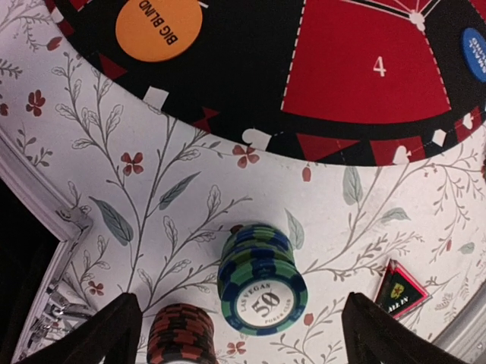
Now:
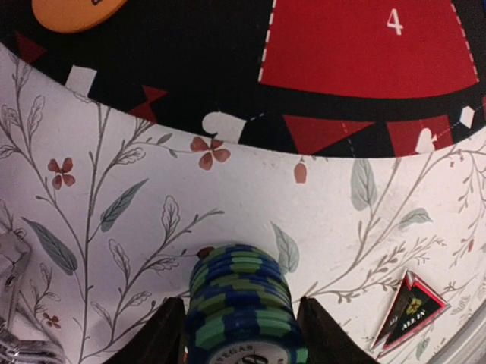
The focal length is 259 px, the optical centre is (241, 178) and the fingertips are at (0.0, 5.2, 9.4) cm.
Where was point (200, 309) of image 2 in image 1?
[232, 260]
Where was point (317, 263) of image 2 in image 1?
[318, 244]
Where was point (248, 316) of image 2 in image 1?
[268, 261]
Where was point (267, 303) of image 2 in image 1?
[279, 257]
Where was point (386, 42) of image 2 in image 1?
[372, 82]
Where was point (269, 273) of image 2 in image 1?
[280, 241]
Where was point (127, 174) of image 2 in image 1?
[185, 168]
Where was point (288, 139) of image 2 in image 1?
[299, 150]
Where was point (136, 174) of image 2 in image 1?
[191, 168]
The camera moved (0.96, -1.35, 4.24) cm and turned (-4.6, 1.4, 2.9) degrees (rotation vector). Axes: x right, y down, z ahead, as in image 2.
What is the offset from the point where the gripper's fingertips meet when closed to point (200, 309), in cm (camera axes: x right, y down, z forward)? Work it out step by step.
Match in image 1: (232, 260)
Lens distortion: too large to triangulate
Depth by eye ≈ 7.4 cm
Right of the camera ≈ -1.3 cm
Down from the camera ≈ 4.2 cm
Offset = (right, down, depth) − fingertips = (-1.3, 4.2, 7.4) − (0.0, 5.2, 9.4) = (-1.3, -1.0, -2.0) cm
If I closed now, would that point be between the fingertips? maybe
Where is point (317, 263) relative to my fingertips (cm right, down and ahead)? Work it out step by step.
Match in image 1: (318, 244)
Lens distortion: small
With the camera's turn undone = (318, 244) rotated by (4.6, -1.4, -2.9) degrees = (313, 218)
Disparity in y = 218 − 263 = -45 px
Pixels from centre = 218 − 178 = 40 px
Depth = (focal length × move down − pixels from centre × move ahead) / disparity = (259 × (-1.35) − 40 × 4.24) / (-45) = (-349.65 − 169.6) / (-45) = -519.25 / (-45) = 11.5 cm
Right of the camera ≈ 3.7 cm
Down from the camera ≈ 4.1 cm
Offset = (right, down, depth) − fingertips = (3.7, 4.1, 11.5) − (0.0, 5.2, 9.4) = (3.7, -1.1, 2.1) cm
If I closed now, would that point be between the fingertips? no
